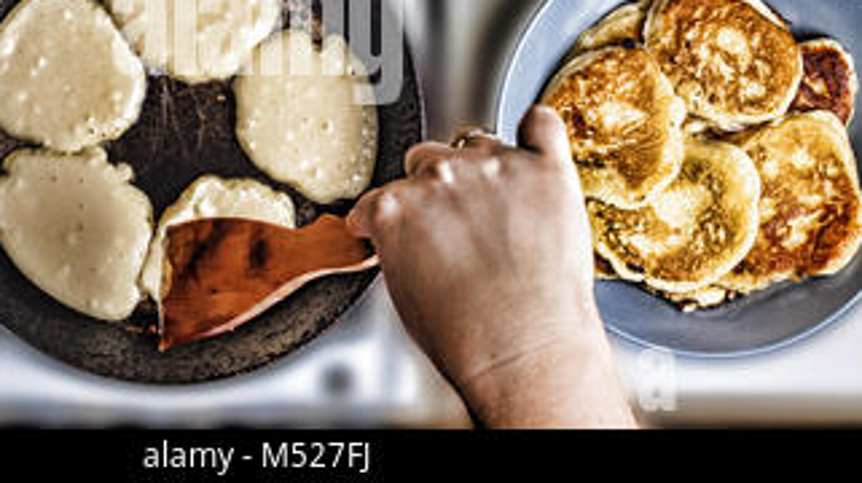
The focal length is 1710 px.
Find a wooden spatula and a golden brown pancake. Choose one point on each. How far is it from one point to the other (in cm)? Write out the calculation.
Wooden spatula: pixel (245, 269), depth ≈ 78.1 cm
Golden brown pancake: pixel (686, 224), depth ≈ 80.2 cm
Gap across the image ≈ 20.7 cm
Depth gap = 80.2 - 78.1 = 2.1 cm
Total distance = √(gap across the image² + depth gap²) = √(20.7² + 2.1²) = 20.8 cm
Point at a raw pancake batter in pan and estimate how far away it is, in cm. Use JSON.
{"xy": [73, 229], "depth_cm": 82.8}
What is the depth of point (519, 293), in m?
0.67
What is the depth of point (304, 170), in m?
0.84
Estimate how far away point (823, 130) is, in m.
0.81
